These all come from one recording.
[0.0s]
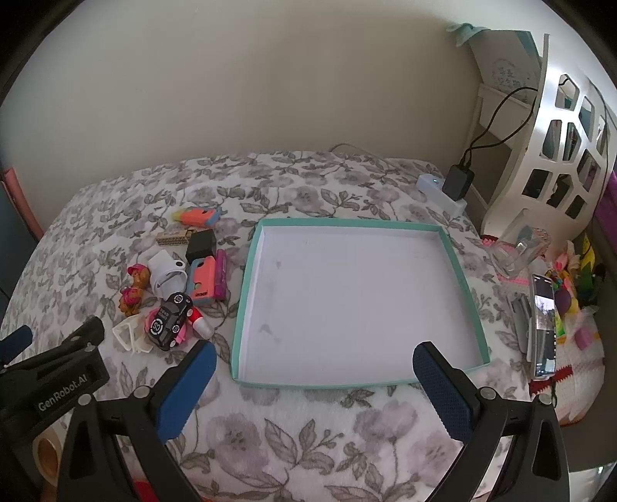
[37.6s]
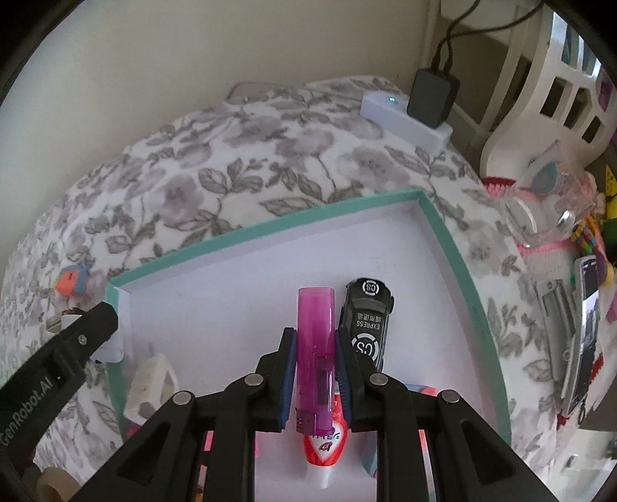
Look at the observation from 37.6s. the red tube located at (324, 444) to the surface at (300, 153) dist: 26.1cm
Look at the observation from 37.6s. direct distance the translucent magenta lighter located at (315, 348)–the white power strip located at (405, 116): 26.3cm
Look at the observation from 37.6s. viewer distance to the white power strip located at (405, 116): 21.7cm
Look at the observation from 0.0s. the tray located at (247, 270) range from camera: 28.6cm
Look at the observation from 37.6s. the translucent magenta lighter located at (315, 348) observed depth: 10.9cm
